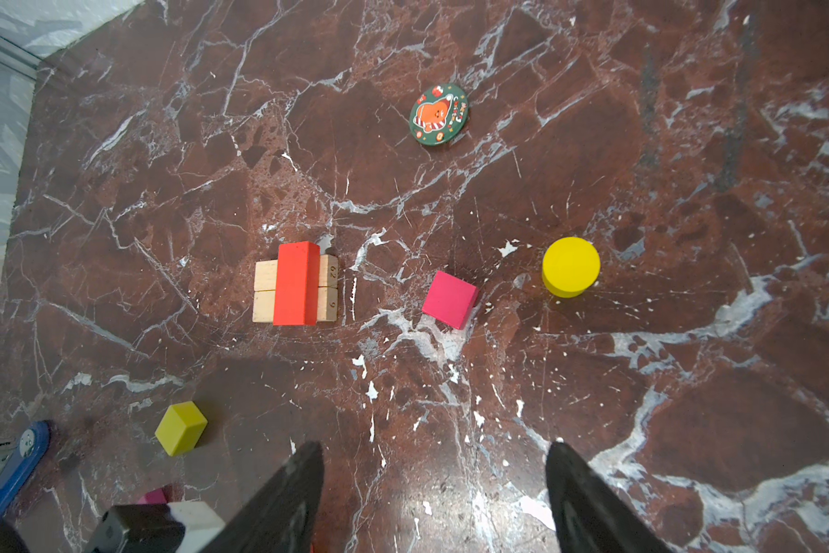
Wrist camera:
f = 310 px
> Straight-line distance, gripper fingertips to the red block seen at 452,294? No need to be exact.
5 inches
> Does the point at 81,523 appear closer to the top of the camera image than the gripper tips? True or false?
false
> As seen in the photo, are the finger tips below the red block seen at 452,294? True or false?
true
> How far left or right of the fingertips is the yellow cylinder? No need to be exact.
3 inches to the right
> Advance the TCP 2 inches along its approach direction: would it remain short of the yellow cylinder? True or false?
true
